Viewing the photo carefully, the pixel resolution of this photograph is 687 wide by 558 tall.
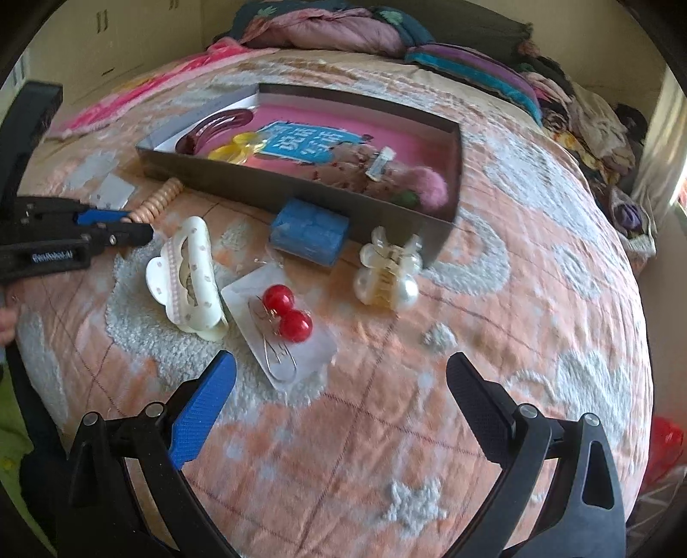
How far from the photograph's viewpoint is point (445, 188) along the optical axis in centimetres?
15.9

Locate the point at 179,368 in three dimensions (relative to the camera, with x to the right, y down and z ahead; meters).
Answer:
(-0.091, 0.048, 0.122)

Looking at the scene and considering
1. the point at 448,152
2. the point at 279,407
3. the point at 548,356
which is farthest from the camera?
the point at 448,152

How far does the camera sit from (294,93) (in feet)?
0.996

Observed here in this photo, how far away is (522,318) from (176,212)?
10.82 inches

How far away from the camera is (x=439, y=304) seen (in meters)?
0.154

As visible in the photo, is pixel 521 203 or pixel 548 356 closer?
pixel 548 356

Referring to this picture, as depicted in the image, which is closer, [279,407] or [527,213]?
[279,407]

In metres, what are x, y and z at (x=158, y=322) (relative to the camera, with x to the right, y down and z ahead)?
(-0.113, 0.025, 0.134)

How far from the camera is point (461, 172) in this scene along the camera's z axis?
0.181 metres

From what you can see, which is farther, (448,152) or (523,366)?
(448,152)

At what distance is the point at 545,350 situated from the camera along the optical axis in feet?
0.468

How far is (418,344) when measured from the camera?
14.2cm

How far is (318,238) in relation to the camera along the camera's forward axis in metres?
0.148

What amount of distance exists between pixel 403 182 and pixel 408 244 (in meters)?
0.046

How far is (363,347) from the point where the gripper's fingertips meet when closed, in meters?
0.015

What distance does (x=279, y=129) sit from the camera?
0.872 feet

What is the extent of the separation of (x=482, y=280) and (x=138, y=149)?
0.328m

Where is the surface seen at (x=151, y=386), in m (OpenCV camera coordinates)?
(-0.107, 0.059, 0.112)

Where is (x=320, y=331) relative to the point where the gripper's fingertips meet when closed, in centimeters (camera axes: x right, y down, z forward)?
(-1.2, -1.0, 1.3)

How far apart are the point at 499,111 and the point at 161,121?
33.05 inches

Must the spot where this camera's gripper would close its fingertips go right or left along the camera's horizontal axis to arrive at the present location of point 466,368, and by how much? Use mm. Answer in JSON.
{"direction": "right", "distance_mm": 47}

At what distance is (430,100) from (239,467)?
0.638m

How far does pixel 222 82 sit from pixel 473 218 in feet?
1.940

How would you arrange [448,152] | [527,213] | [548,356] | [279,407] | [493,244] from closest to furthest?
[279,407]
[548,356]
[493,244]
[527,213]
[448,152]

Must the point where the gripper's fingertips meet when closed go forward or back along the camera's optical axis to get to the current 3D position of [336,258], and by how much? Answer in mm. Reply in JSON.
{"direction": "forward", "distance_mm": 25}

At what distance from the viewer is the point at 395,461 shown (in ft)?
0.347
